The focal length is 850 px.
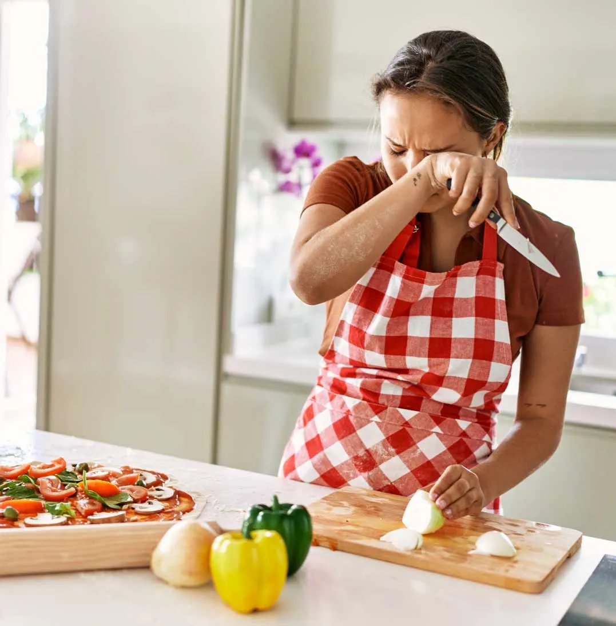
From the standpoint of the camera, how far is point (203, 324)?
7.91ft

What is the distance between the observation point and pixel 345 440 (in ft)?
4.35

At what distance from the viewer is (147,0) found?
7.95 ft

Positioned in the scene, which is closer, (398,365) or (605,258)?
(398,365)

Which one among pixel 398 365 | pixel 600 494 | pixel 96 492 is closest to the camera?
pixel 96 492

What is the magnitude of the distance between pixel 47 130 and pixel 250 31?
2.37 ft

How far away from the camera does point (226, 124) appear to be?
235 centimetres

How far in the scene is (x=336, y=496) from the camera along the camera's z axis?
1190mm

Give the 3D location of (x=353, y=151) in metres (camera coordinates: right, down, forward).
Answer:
(0.15, -0.53, 2.78)

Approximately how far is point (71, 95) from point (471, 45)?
5.37ft

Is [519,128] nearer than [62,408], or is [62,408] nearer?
[519,128]

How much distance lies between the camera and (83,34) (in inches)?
99.7

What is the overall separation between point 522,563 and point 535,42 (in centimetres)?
155

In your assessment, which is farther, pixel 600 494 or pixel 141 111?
pixel 141 111

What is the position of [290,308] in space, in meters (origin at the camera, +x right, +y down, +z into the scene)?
(-0.06, -0.01, 2.76)

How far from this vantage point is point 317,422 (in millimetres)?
1372

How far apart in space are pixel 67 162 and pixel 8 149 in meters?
0.50

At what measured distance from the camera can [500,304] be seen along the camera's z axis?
1.32 m

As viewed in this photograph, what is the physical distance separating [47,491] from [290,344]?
1.63m

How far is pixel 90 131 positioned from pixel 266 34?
61 centimetres

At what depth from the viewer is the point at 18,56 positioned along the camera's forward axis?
2949 mm

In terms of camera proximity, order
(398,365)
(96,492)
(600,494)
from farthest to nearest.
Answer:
1. (600,494)
2. (398,365)
3. (96,492)

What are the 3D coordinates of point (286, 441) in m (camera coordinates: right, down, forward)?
(-0.06, 0.35, 2.31)
